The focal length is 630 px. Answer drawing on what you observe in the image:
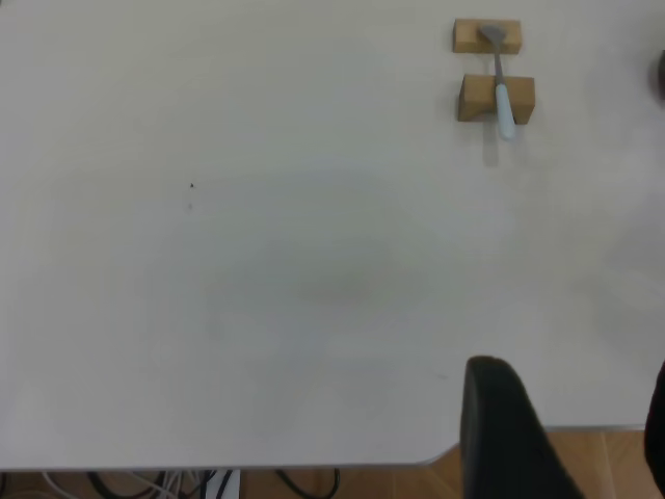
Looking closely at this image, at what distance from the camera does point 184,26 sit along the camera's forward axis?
0.626m

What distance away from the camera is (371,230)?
0.526m

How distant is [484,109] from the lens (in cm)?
55.8

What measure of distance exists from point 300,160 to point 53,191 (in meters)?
0.211

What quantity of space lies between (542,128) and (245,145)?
0.866 feet

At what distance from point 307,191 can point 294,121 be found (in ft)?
0.248

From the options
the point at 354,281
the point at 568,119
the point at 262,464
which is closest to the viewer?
the point at 262,464

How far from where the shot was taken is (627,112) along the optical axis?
0.575m

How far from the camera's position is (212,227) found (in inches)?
20.83

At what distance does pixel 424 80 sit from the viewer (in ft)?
1.949

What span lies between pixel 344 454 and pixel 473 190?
243mm

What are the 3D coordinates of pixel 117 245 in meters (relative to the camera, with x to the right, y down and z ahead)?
(-0.181, -0.009, 0.522)

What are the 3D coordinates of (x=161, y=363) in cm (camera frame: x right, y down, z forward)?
(-13.3, 8.0, 47.9)

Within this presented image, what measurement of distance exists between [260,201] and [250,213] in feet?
0.046

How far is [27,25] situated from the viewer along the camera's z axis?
62.9cm

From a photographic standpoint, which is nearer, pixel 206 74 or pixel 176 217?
pixel 176 217

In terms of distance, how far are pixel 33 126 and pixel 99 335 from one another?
0.217 m

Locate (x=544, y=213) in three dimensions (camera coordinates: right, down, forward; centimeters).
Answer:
(17.1, -3.6, 53.1)

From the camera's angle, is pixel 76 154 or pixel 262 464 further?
pixel 76 154

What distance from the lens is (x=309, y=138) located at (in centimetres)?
56.7

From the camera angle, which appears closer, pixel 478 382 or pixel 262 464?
pixel 478 382

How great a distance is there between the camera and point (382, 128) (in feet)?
1.873

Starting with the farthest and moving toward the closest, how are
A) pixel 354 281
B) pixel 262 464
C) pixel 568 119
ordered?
1. pixel 568 119
2. pixel 354 281
3. pixel 262 464
